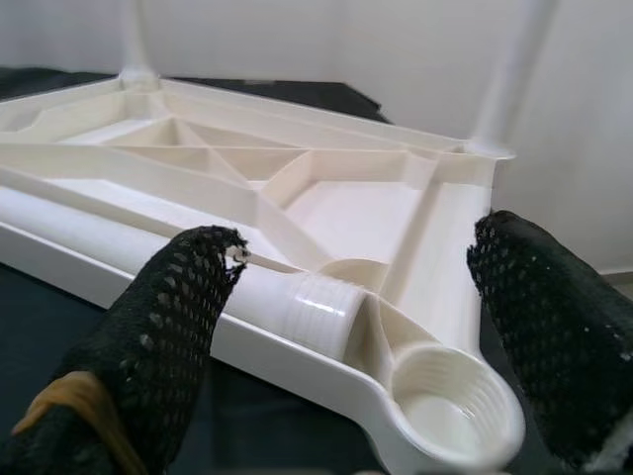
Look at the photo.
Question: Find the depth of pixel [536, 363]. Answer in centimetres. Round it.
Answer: approx. 7 centimetres

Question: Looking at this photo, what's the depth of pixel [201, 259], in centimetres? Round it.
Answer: approx. 8 centimetres

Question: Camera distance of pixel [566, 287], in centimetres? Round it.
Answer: approx. 7 centimetres

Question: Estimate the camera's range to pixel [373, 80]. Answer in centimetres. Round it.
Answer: approx. 84 centimetres

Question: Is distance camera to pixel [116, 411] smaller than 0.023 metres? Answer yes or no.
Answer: no

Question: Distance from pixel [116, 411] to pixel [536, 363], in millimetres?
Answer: approx. 70 millimetres

